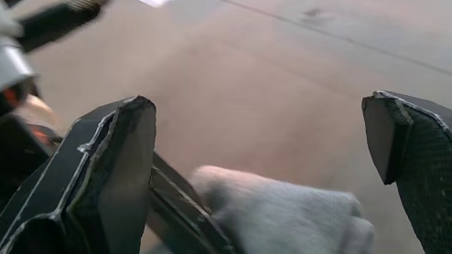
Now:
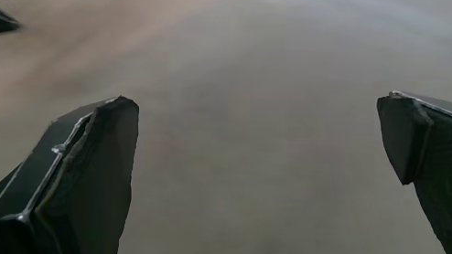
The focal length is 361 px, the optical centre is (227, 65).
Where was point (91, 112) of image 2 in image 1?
on the gripper
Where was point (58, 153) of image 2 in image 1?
on the gripper
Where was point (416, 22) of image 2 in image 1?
out of view
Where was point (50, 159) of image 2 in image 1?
on the gripper
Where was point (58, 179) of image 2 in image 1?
on the gripper
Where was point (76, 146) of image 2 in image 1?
on the gripper
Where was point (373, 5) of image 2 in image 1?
out of view
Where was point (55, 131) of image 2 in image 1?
on the gripper
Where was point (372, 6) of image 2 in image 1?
out of view
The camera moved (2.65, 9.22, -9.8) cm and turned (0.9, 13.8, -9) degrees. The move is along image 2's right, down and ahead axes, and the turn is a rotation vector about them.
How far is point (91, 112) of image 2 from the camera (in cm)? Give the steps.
In image 1: it moves with the camera, so can't triangulate
Depth by eye ≈ 7.8 cm
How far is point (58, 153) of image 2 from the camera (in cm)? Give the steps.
In image 1: it moves with the camera, so can't triangulate
Depth by eye ≈ 6.5 cm
